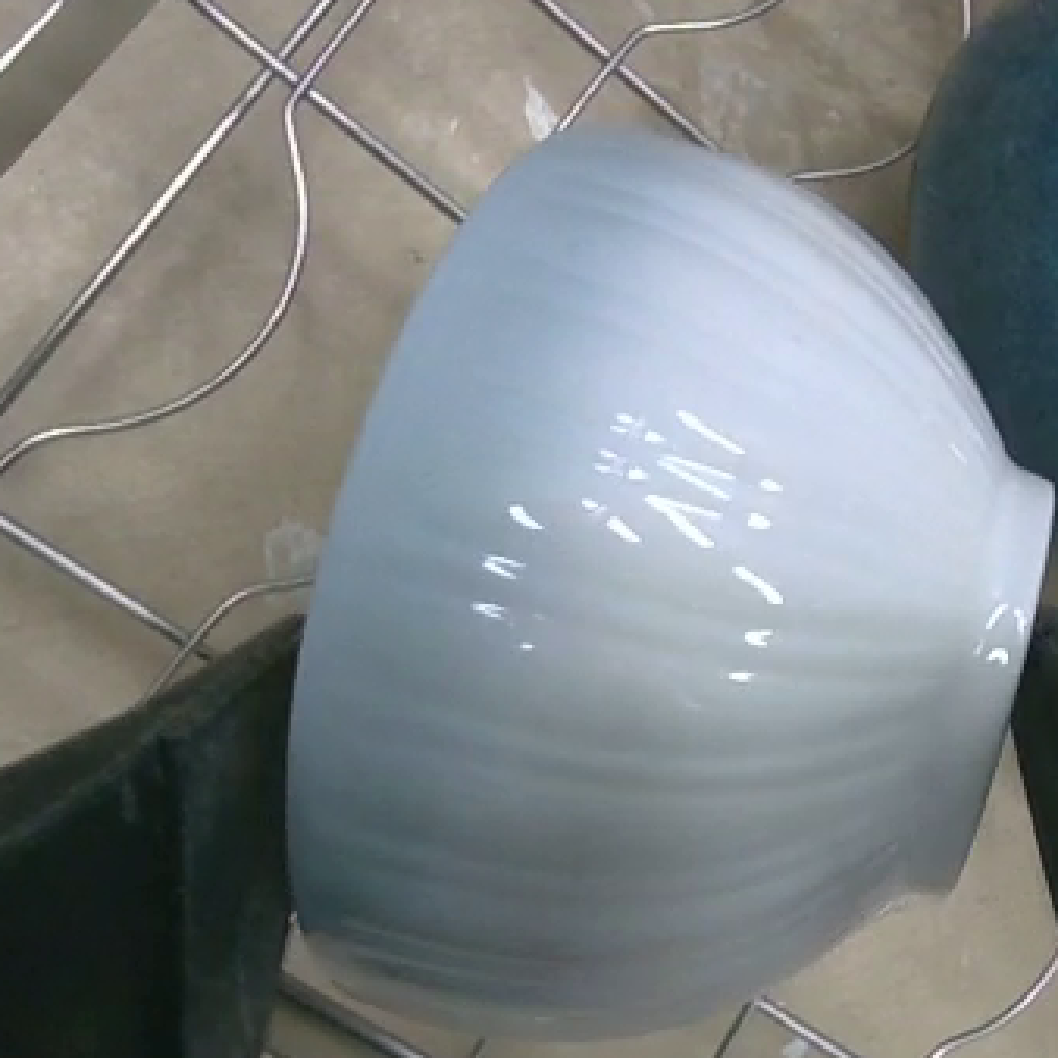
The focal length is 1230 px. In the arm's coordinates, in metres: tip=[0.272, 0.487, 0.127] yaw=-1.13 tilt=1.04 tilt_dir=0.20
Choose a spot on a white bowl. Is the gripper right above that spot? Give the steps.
White bowl: pixel (671, 605)
Spot straight below the gripper: (659, 625)
Offset right in the picture ≈ -0.013 m
Offset up in the picture ≈ 0.003 m
Picture right, in the arm's axes = (cos(yaw), sin(yaw)) = (cos(-1.13), sin(-1.13)) = (0.427, -0.904)
Picture up, in the arm's axes = (-sin(yaw), cos(yaw)) = (0.904, 0.427)
Move = offset right · picture right + offset up · picture up = -0.013 · (0.427, -0.904) + 0.003 · (0.904, 0.427) = (-0.003, 0.013) m
New position = tip + move = (0.272, 0.487) + (-0.003, 0.013) = (0.269, 0.500) m
Length of the move = √((-0.003)² + 0.013²) = 0.013 m
Lined up (within 0.02 m)? 0.013 < 0.02, so yes
